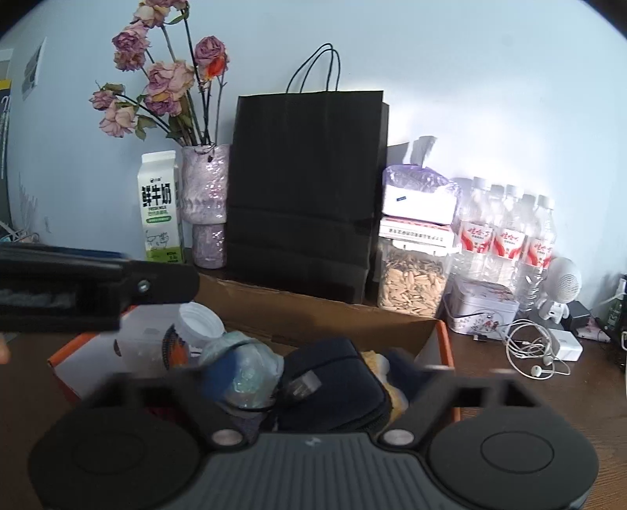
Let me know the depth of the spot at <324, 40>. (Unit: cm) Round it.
40 cm
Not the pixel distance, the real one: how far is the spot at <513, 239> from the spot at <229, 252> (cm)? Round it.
50 cm
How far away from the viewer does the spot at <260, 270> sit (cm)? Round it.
51 cm
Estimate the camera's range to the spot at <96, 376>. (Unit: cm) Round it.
22 cm
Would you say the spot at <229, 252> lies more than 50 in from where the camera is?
no
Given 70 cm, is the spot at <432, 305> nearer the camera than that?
yes
